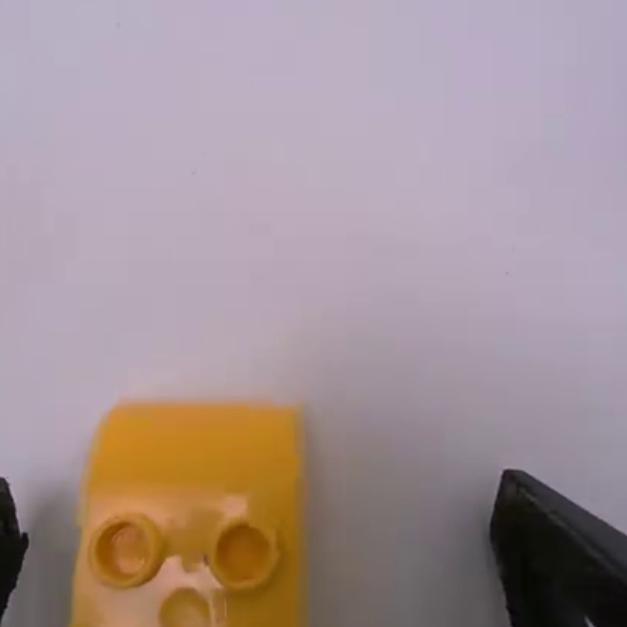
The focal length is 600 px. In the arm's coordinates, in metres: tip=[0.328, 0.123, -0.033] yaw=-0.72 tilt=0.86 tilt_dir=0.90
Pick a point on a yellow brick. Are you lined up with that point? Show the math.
Yellow brick: at (199, 451)
Going straight down, the gripper lands at: (255, 509)
Offset right in the image ≈ -0.007 m
Offset up in the image ≈ 0.007 m
Image right, in the arm's axes = (cos(yaw), sin(yaw)) = (cos(-0.72), sin(-0.72)) = (0.752, -0.659)
Image up, in the arm's axes = (-sin(yaw), cos(yaw)) = (0.659, 0.752)
Move = offset right × image right + offset up × image up = -0.007 × (0.752, -0.659) + 0.007 × (0.659, 0.752) = (-0.001, 0.010) m
New position = tip + move = (0.328, 0.123) + (-0.001, 0.010) = (0.327, 0.133) m
Length of the move = √((-0.001)² + 0.010²) = 0.010 m
Lined up (within 0.02 m)? 0.010 < 0.02, so yes
